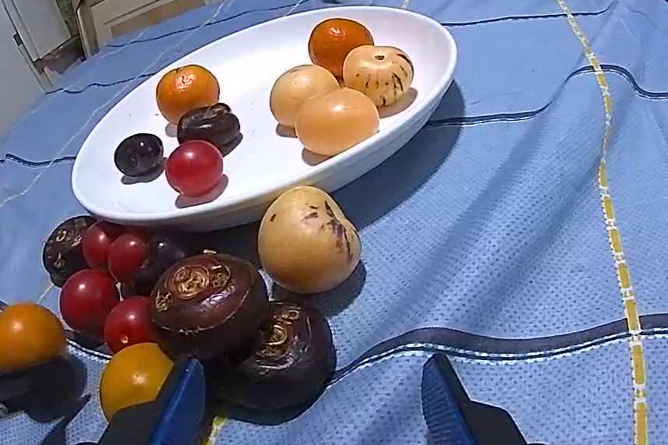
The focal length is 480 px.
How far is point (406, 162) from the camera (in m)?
0.25
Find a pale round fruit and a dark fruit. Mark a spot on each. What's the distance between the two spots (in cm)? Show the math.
Pale round fruit: pixel (305, 82), depth ≈ 26.7 cm
Dark fruit: pixel (210, 301), depth ≈ 14.9 cm
Difference across the image ≈ 11.4 cm
Depth difference = 26.7 - 14.9 = 11.8 cm
Total distance = sqrt(difference across the image^2 + depth difference^2) = sqrt(11.4^2 + 11.8^2) = 16.4 cm
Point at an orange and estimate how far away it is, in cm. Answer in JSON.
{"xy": [184, 90], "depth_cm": 31.1}
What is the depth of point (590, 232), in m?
0.17
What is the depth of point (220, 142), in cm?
28.3
